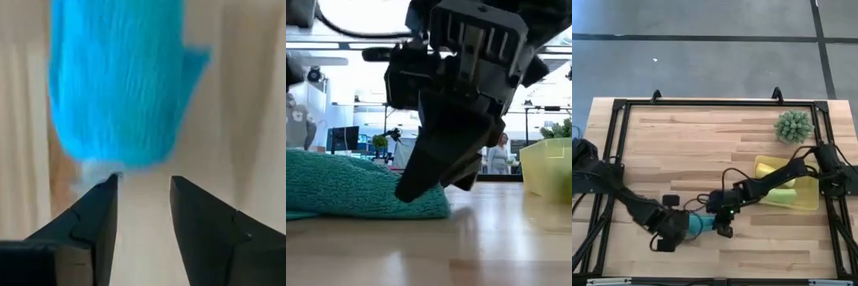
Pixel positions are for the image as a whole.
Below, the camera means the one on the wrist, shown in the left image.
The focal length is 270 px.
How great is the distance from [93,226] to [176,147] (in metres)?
0.084

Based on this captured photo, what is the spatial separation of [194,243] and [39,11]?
123 mm

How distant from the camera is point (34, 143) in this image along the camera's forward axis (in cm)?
13.5

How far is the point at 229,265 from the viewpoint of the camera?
6.3 cm

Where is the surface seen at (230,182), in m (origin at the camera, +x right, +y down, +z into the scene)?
(0.046, 0.021, 0.146)

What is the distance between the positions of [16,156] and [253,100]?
0.125 metres

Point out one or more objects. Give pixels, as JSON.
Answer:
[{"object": "towel", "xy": [118, 73]}]

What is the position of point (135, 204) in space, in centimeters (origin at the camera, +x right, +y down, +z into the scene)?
(-0.4, 3.3, 14.4)

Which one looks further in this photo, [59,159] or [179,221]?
[59,159]

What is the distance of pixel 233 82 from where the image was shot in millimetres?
138

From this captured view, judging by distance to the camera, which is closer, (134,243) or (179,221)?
(179,221)

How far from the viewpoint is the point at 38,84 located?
5.17 inches

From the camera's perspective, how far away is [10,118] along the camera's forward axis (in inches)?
5.22

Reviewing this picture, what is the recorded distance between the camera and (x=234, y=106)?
140 mm

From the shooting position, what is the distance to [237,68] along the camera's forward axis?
0.451ft

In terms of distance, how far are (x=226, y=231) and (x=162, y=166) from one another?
77mm

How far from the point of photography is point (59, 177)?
13.9 cm
